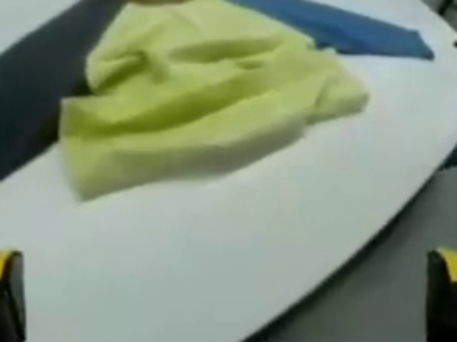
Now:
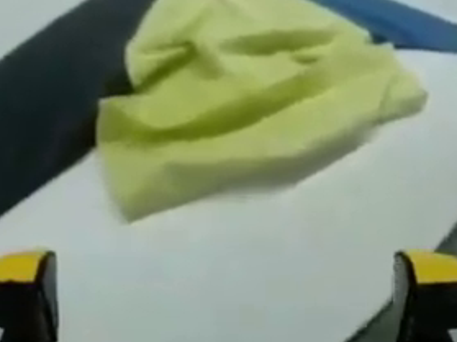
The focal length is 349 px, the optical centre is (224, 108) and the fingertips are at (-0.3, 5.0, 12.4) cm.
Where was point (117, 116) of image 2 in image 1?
[77, 114]
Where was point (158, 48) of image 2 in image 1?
[115, 56]
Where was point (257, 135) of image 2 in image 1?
[198, 129]
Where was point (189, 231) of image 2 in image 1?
[138, 210]
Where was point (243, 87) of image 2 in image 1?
[186, 89]
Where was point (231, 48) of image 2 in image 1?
[180, 56]
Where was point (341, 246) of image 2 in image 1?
[276, 227]
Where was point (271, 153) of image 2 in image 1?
[208, 142]
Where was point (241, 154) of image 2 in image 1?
[182, 144]
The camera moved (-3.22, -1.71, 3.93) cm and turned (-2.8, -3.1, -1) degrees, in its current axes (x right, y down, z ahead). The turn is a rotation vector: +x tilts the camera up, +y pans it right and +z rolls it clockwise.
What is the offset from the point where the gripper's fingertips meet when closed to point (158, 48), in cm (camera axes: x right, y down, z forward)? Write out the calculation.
Match in image 1: (115, 56)
Lens distortion: too large to triangulate
Estimated depth ≈ 29.4 cm
Right of the camera ≈ -5.7 cm
Down from the camera ≈ -5.2 cm
From the fingertips = (right, down, depth) − fingertips = (-5.7, -5.2, 29.4) − (-0.3, 5.0, 12.4) = (-5.4, -10.2, 17.0) cm
Would the fingertips close on that exact spot? no
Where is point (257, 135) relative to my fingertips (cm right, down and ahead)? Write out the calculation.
Match in image 1: (198, 129)
Lens distortion: small
Without the rotation = (198, 129) rotated by (2.8, 3.1, 1) degrees = (217, 112)
Parallax in x = 217 − 257 = -40 px
Pixels from centre = 217 − 224 = -7 px
Depth = (focal length × move right − pixels from centre × move ahead) ÷ parallax = (349 × (-3.22) − (-7) × 3.93) ÷ (-40) = (-1123.78 − (-27.51)) ÷ (-40) = -1096.27 ÷ (-40) = 27.4 cm
Right of the camera = (x − centre x) × depth ÷ focal length = (257 − 224) × 27.4 ÷ 349 = 2.6 cm
Down from the camera = (y − centre y) × depth ÷ focal length = (135 − 108) × 27.4 ÷ 349 = 2.1 cm
From the fingertips = (right, down, depth) − fingertips = (2.6, 2.1, 27.4) − (-0.3, 5.0, 12.4) = (2.9, -2.9, 15.0) cm
Would the fingertips close on that exact spot? no
